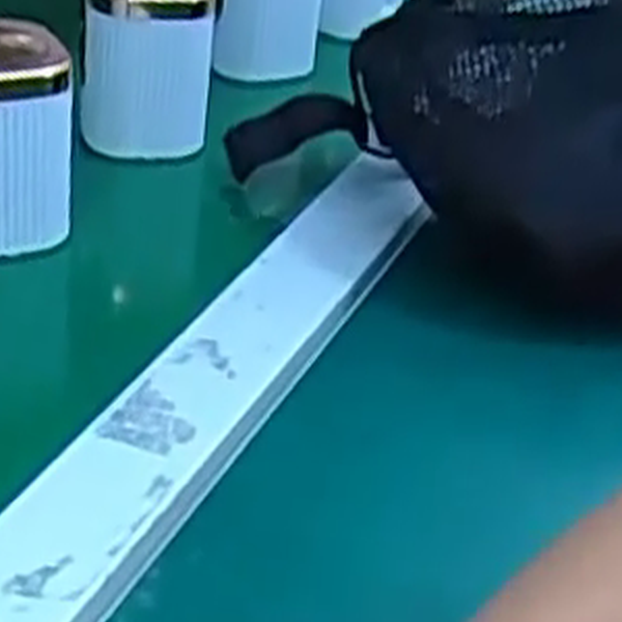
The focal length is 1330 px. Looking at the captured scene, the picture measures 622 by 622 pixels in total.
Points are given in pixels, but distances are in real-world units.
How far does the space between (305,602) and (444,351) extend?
107 millimetres

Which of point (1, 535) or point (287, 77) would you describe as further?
point (287, 77)

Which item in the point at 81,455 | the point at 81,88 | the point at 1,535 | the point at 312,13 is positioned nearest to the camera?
the point at 1,535

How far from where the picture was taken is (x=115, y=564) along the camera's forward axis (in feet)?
1.18

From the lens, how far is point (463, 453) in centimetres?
49.6

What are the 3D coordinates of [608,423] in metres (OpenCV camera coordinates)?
(0.111, 0.043, 0.502)

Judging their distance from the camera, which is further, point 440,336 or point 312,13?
point 312,13

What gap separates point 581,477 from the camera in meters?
0.51

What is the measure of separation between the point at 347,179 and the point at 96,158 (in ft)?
0.36

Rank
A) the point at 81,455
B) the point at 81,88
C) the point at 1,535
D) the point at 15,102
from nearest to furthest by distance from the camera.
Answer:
the point at 1,535 → the point at 81,455 → the point at 15,102 → the point at 81,88

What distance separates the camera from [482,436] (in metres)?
0.49

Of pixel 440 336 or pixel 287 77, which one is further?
pixel 287 77

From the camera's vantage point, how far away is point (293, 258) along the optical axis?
51.7cm

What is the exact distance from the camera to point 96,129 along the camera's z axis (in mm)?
584

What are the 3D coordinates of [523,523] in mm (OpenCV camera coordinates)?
(81, 81, 506)

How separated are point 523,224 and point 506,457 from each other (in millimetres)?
86

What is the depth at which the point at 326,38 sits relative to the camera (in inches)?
29.67

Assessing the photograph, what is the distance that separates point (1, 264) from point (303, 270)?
116 mm

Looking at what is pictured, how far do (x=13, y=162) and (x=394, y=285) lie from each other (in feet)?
0.48

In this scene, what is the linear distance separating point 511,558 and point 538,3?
0.21 meters

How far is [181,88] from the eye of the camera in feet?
1.93

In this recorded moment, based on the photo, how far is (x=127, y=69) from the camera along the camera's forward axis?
1.873 ft

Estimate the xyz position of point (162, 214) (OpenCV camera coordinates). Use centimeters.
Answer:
(-6.7, -4.3, 60.6)
